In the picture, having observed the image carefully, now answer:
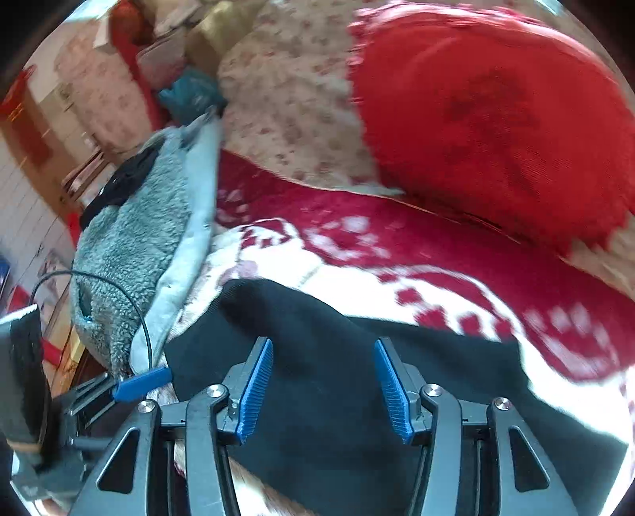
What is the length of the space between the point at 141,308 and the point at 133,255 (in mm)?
85

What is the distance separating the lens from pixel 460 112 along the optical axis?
170 mm

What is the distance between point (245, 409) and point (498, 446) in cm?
8.1

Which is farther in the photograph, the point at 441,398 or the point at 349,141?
the point at 349,141

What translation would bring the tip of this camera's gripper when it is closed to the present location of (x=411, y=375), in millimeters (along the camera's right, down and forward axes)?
(35, 1, -42)

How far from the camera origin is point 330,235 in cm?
27.1

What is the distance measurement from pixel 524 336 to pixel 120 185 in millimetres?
572

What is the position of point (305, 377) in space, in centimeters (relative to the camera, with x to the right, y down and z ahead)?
(-0.9, 6.5, 15.8)

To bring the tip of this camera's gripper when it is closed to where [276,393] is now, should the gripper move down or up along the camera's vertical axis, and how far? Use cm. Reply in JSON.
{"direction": "down", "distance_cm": 4.4}

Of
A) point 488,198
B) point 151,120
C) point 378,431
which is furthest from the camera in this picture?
point 151,120

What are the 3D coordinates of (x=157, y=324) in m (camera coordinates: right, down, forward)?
(-0.217, 0.058, 0.273)

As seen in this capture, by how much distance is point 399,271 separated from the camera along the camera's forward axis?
0.218 metres

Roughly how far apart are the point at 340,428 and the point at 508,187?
269mm

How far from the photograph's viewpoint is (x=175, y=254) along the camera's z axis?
13.34 inches

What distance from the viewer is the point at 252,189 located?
16.22 inches

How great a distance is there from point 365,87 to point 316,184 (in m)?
0.231

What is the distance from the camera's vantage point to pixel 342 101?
13.85 inches

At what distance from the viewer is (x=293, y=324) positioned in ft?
0.558

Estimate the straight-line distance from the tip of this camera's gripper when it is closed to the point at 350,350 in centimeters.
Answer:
3.2

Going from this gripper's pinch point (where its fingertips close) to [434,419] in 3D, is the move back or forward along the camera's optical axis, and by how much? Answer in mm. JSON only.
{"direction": "back", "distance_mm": 66}

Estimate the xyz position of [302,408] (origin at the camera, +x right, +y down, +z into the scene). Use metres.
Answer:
(-0.011, 0.085, 0.147)

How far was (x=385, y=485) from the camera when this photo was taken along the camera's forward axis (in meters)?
0.108

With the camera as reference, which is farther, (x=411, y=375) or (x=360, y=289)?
(x=360, y=289)

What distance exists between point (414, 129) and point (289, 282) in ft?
0.717

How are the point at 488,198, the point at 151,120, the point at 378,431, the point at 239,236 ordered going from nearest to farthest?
the point at 378,431 < the point at 488,198 < the point at 239,236 < the point at 151,120

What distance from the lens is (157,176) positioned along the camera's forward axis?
0.343 meters

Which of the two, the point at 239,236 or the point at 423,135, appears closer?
the point at 423,135
